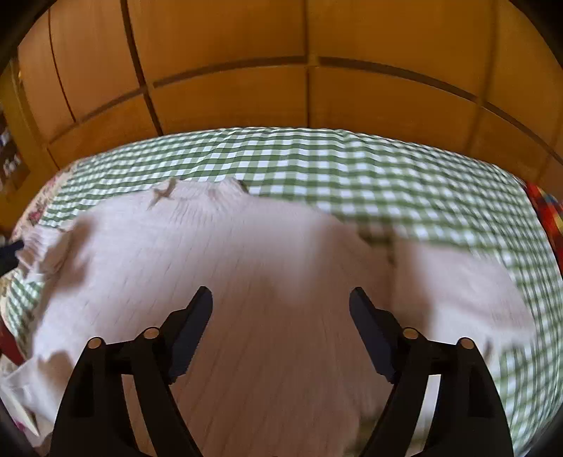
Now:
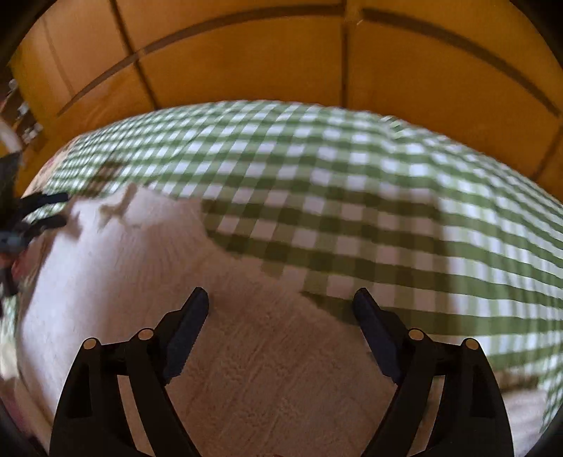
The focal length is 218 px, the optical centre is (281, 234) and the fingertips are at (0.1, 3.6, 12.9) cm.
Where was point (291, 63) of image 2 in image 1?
[271, 99]
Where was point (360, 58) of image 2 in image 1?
[318, 92]
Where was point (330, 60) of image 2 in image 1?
[298, 95]
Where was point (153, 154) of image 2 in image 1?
[179, 162]
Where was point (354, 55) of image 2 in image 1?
[314, 90]
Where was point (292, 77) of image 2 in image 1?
[272, 108]
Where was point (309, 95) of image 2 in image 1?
[284, 120]
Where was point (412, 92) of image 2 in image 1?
[355, 109]
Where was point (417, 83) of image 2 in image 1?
[358, 103]
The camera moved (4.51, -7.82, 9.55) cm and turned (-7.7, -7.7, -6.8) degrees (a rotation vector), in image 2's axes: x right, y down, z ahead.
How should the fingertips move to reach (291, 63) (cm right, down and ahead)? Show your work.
In image 1: (271, 99)
Lens distortion: significant, but it mostly cancels in the depth
With the camera's turn undone = (271, 99) rotated by (7.7, 7.7, 6.8) degrees = (321, 55)
Disparity in x = 321 - 291 = 30 px
Pixels from centre = 321 - 281 = 40 px
Depth = (focal length * move right - pixels from centre * move ahead) / disparity = (218 * 4.51 - 40 * 9.55) / 30 = (983.18 - 382) / 30 = 601.18 / 30 = 20.0 cm
Right of the camera: about 1.2 cm
Down from the camera: about -20.4 cm
Offset = (right, down, depth) - fingertips = (1.2, -20.4, 20.0) - (0.1, 3.6, 12.9) = (1.1, -24.0, 7.1) cm
Between the fingers? no
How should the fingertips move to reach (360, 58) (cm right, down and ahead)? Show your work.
In image 1: (318, 92)
Lens distortion: too large to triangulate
Estimated depth: about 17.4 cm
Right of the camera: about 8.9 cm
Down from the camera: about -20.1 cm
Offset = (right, down, depth) - fingertips = (8.9, -20.1, 17.4) - (0.1, 3.6, 12.9) = (8.8, -23.7, 4.5) cm
Between the fingers? no
